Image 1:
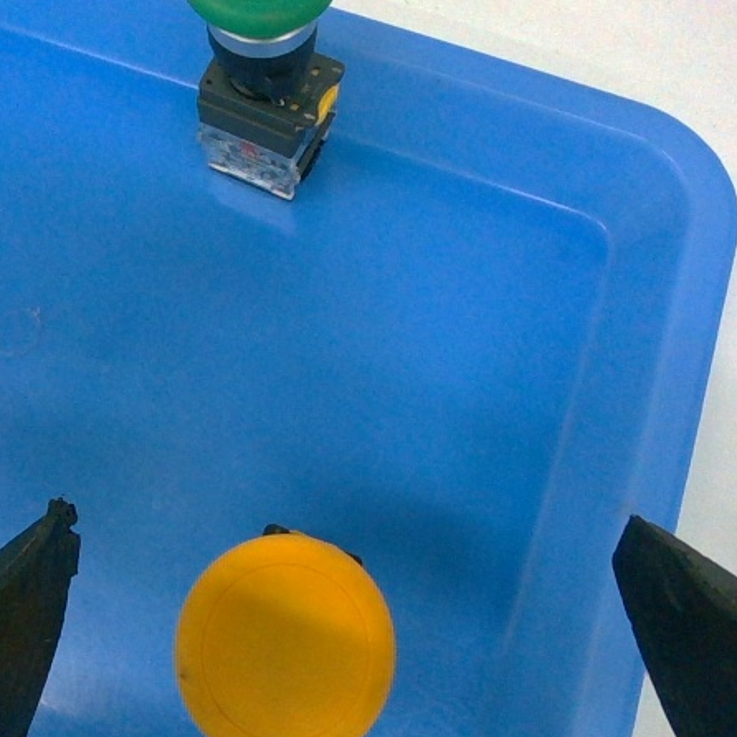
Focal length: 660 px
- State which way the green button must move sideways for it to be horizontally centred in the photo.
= right
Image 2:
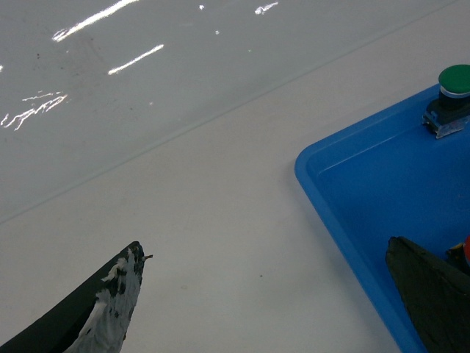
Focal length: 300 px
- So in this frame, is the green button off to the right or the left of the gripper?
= right
